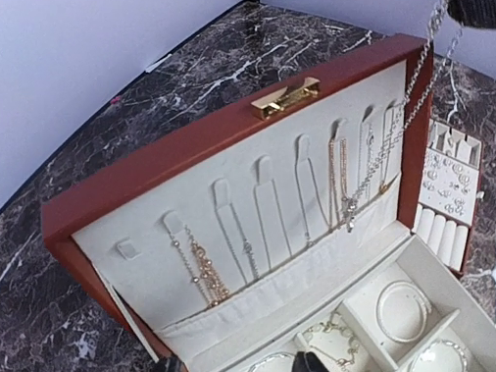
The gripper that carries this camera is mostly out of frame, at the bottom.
**Question:** Side of the jewelry located at [424, 304] with respect to the end effector: left or right? Tell me briefly.
**Answer:** For the jewelry located at [424, 304], it's right.

**Question:** After a 0.3 m push forward along its pointing axis, is the end effector still shy of the jewelry located at [424, 304]? (Y/N)
**Answer:** N.

